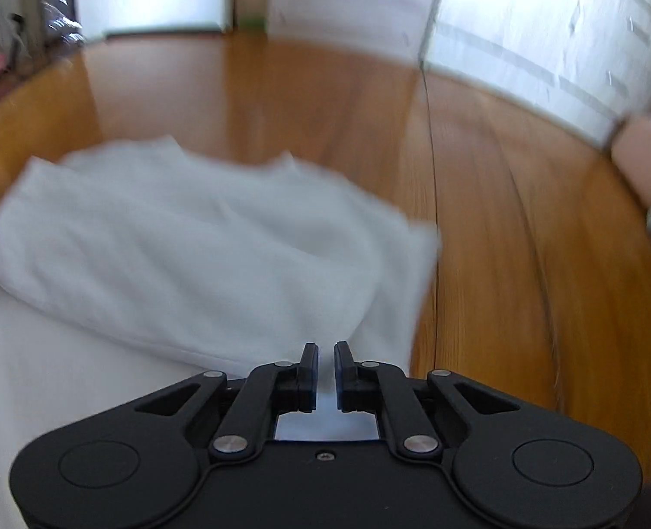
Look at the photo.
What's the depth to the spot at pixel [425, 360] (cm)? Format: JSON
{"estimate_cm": 24}
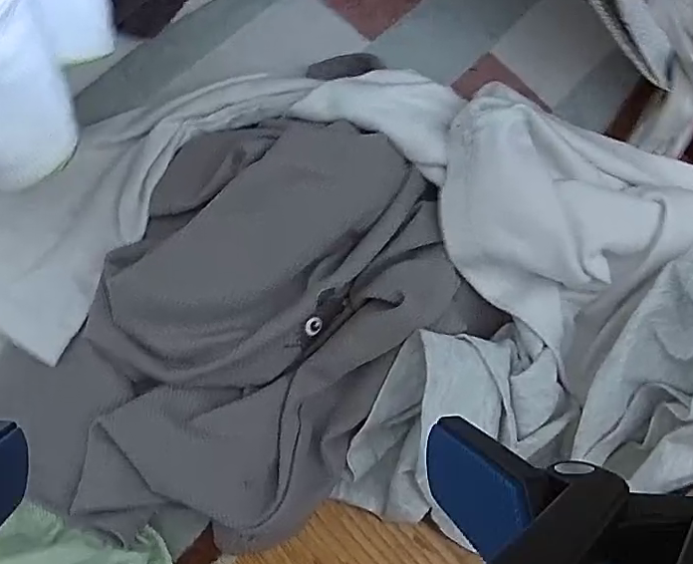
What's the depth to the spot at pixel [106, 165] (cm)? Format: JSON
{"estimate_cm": 46}
